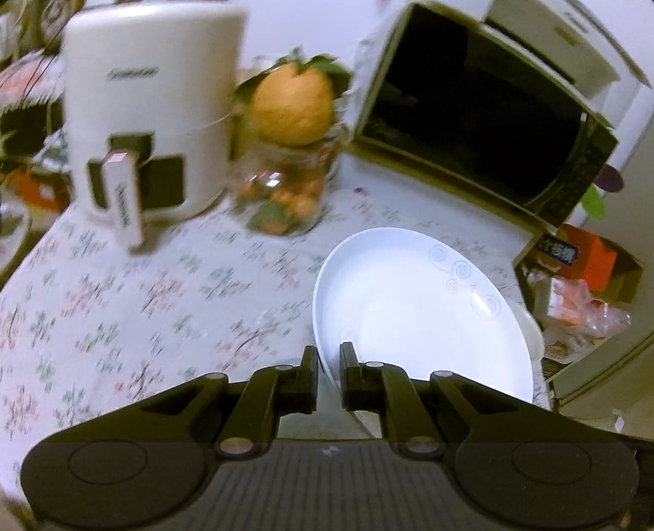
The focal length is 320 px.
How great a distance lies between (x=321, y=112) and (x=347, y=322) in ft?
0.805

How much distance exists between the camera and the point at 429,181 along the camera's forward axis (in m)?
0.549

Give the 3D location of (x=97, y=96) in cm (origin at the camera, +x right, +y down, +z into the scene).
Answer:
(-23.9, -18.0, 22.6)

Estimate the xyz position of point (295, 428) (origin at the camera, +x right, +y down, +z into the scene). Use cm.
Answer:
(-2.9, 14.8, 25.7)

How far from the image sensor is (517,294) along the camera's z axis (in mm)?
514

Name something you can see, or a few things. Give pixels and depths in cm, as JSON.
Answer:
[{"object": "orange box", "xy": [594, 258], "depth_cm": 53.2}, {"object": "white plate", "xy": [417, 314], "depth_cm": 20.7}, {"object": "black microwave", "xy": [480, 128], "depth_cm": 41.3}, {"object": "white air fryer", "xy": [149, 119], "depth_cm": 26.8}, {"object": "floral tablecloth", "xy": [119, 310], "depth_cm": 28.5}]

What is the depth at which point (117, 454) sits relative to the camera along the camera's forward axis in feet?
0.149

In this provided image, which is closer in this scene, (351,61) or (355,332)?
(355,332)

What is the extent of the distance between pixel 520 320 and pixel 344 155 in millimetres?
412

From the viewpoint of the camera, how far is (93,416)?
8.08 inches

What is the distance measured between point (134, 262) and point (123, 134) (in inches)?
6.04

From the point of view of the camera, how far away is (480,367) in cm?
19.5

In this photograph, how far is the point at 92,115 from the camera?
0.240 metres

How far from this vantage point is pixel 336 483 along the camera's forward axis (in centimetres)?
4.6

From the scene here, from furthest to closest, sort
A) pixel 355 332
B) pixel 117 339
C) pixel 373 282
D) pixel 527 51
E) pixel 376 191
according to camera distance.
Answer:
pixel 376 191 > pixel 527 51 > pixel 117 339 > pixel 373 282 > pixel 355 332

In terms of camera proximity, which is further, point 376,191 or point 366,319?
point 376,191

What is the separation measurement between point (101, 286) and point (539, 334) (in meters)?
0.605

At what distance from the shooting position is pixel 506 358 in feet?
0.635
